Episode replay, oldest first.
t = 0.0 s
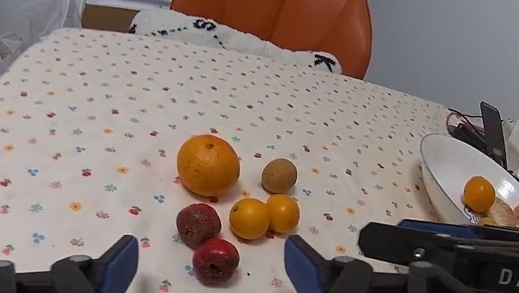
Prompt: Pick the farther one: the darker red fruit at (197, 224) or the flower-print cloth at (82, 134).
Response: the flower-print cloth

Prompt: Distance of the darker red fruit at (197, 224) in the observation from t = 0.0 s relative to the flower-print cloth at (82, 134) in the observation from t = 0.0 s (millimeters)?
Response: around 130 mm

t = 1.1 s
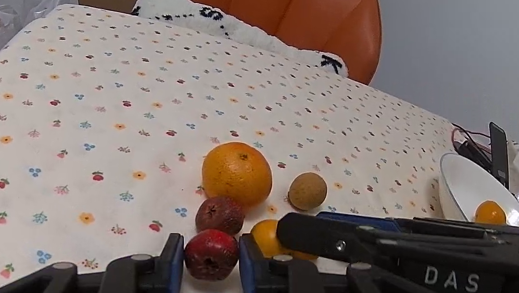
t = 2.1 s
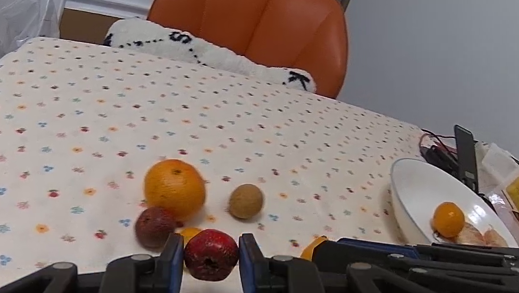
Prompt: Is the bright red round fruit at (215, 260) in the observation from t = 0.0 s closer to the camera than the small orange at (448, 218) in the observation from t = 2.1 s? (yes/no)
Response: yes

